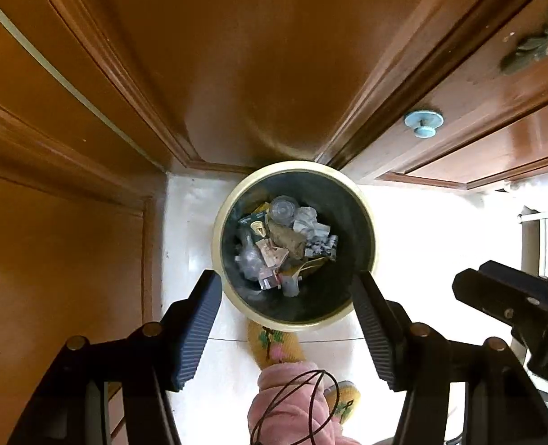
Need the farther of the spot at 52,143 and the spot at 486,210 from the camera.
spot at 486,210
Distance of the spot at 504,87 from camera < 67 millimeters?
No.
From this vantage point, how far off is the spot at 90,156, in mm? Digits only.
258
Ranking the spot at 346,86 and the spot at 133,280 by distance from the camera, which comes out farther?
spot at 133,280
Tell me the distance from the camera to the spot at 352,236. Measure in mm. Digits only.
467
